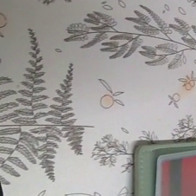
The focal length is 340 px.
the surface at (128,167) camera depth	206 mm
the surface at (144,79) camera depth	208 mm
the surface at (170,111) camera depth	219 mm
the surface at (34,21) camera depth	173 mm
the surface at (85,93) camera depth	189 mm
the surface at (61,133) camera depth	184 mm
